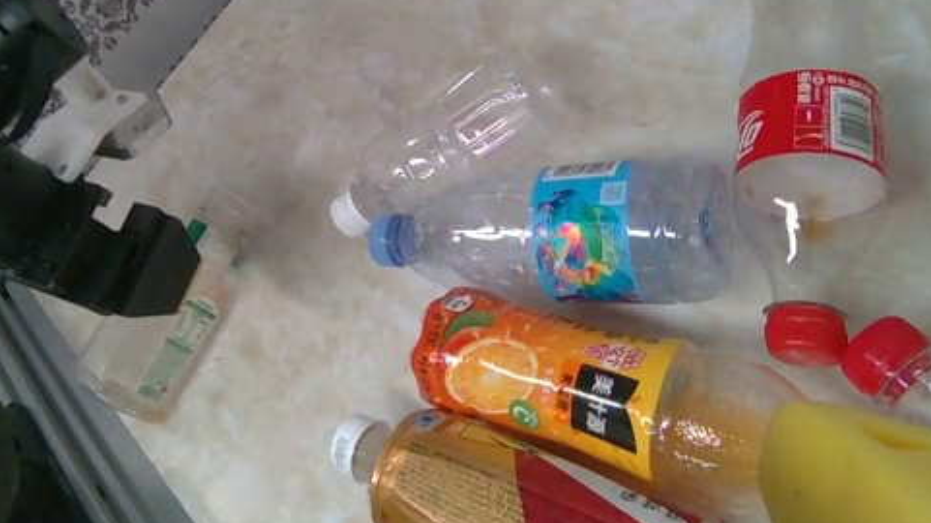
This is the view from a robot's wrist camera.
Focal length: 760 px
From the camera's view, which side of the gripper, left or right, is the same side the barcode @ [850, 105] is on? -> Right
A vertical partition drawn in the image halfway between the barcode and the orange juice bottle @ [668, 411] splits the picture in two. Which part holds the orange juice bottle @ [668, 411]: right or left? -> Left
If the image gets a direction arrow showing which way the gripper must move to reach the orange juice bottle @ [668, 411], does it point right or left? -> Right
